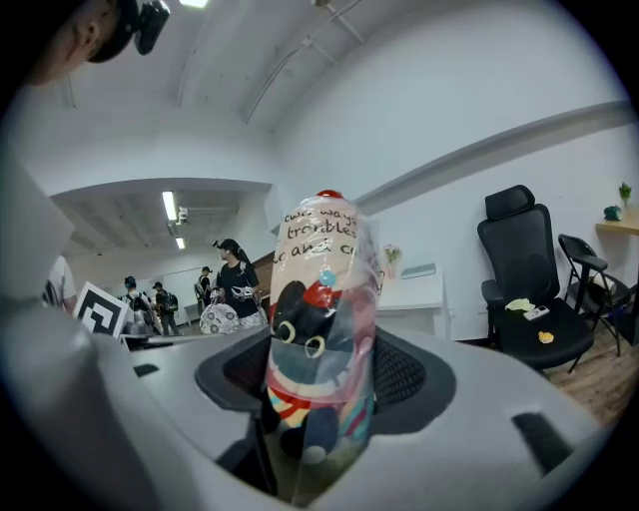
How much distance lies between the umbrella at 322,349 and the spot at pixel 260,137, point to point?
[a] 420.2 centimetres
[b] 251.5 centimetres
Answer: [b]
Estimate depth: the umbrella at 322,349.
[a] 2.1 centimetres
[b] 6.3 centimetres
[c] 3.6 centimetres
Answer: [b]
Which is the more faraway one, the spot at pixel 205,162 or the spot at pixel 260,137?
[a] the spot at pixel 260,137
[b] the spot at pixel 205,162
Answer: [a]
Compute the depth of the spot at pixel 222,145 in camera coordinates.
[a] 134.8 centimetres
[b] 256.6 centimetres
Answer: [a]
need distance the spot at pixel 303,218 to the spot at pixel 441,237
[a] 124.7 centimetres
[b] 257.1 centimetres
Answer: [a]
